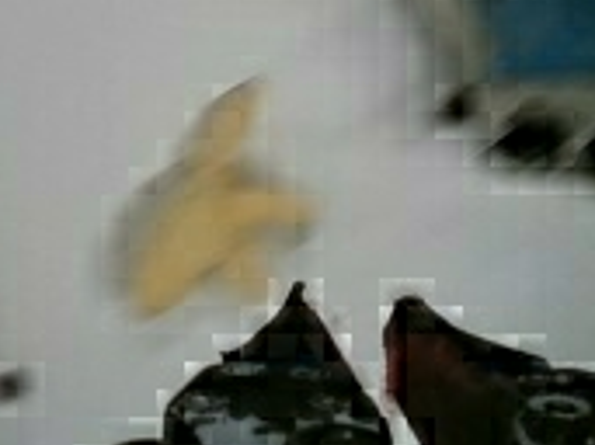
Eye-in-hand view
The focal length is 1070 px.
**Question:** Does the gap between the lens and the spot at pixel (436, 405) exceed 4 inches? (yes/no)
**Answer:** yes

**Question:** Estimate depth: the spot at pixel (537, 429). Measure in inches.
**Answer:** 5.1 inches

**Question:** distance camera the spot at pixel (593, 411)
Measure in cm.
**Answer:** 13.2 centimeters

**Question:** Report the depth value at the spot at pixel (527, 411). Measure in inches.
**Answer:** 5.2 inches

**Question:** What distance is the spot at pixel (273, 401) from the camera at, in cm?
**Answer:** 13.1 centimeters

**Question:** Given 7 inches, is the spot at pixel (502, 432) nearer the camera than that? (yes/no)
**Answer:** yes

